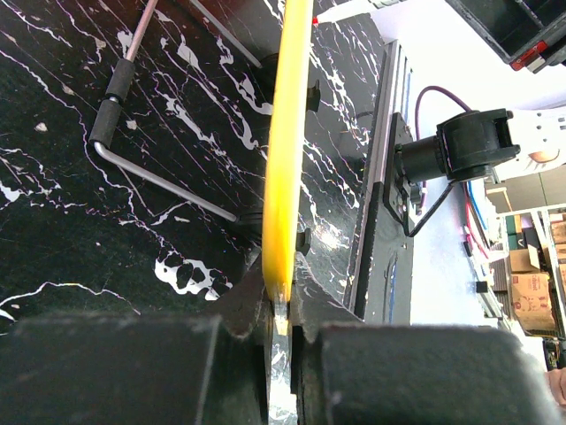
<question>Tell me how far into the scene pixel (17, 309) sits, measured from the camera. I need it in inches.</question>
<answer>6 inches</answer>
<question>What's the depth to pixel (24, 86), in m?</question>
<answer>0.17 meters</answer>
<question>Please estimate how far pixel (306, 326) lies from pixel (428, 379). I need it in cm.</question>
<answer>5 centimeters</answer>
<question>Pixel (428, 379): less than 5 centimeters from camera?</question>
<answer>Yes</answer>
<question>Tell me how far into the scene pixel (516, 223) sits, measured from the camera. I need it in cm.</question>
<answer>347 centimeters</answer>
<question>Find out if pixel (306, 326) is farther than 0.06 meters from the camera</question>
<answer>Yes</answer>
